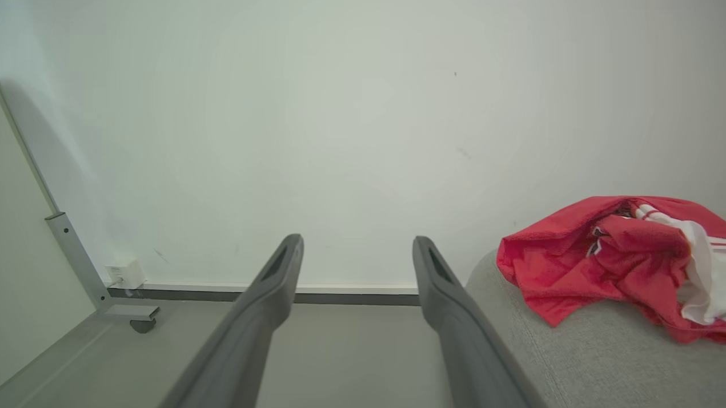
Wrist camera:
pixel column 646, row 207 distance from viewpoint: 0.268m
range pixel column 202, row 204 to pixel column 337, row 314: 0.492m
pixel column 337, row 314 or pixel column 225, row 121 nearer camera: pixel column 225, row 121
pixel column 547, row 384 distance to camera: 0.243m
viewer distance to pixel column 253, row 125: 0.672m
